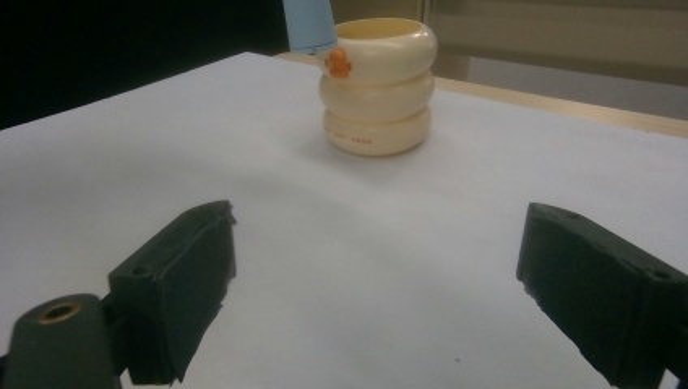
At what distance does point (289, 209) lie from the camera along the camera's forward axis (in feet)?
0.876

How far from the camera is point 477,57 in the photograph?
1.603 metres

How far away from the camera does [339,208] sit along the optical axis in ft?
0.867

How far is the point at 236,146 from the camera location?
351 millimetres

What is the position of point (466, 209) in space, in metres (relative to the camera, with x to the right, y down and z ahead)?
(0.089, 0.011, 0.255)

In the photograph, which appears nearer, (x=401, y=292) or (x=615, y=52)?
(x=401, y=292)

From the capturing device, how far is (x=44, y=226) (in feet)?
0.879

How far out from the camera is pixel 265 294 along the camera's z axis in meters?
0.206

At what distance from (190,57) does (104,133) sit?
0.511m

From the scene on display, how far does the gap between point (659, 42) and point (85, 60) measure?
169.8 cm

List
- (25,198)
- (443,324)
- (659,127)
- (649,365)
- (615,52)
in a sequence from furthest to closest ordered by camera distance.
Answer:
(615,52) > (659,127) > (25,198) > (443,324) > (649,365)

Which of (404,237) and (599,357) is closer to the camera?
(599,357)

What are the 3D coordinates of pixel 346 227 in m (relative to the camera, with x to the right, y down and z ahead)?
(0.002, 0.023, 0.247)

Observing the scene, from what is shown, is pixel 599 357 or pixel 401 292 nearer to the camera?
pixel 599 357

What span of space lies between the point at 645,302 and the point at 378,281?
15.5cm

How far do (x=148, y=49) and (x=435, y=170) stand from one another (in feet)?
2.444

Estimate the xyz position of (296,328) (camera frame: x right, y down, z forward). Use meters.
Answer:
(-0.025, 0.071, 0.187)

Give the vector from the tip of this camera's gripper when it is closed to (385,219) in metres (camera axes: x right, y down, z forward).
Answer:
(0.021, 0.012, 0.139)

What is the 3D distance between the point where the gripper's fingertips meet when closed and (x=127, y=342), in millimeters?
72

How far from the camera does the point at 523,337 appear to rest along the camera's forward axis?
0.573 feet

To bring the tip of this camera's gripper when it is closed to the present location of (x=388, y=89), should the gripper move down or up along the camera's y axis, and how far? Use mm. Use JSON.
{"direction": "up", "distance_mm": 89}

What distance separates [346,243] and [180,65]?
75.1 centimetres

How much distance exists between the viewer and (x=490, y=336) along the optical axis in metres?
0.177

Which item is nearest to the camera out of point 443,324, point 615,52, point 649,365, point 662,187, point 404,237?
point 649,365

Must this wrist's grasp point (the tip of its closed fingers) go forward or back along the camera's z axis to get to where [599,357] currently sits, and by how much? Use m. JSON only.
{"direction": "back", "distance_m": 0.043}

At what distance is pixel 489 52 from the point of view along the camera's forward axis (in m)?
1.548

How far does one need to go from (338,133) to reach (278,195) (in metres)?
0.079
